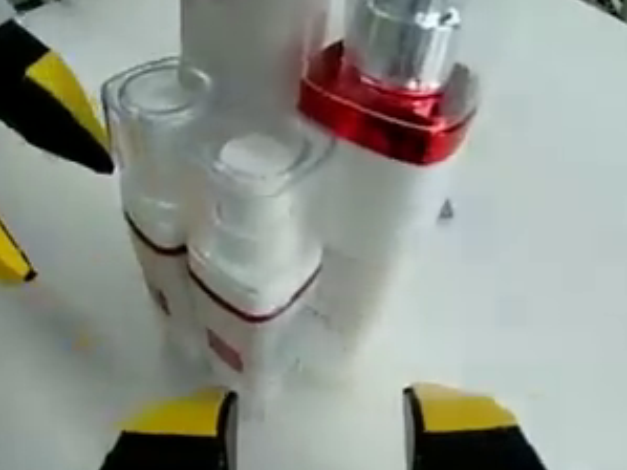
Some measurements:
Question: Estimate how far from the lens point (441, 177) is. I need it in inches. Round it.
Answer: 4 in

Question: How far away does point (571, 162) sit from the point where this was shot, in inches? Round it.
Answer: 12 in

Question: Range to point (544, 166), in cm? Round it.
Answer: 30 cm

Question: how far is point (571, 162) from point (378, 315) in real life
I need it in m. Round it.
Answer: 0.26 m

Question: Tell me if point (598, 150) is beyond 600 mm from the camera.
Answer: No

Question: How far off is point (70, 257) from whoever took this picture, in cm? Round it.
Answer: 20 cm

